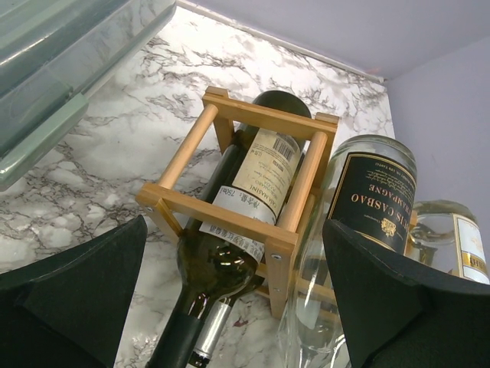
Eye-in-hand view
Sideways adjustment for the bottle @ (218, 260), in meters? Something like 0.016m left.
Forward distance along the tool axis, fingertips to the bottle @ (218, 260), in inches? Approx. 1.1in.
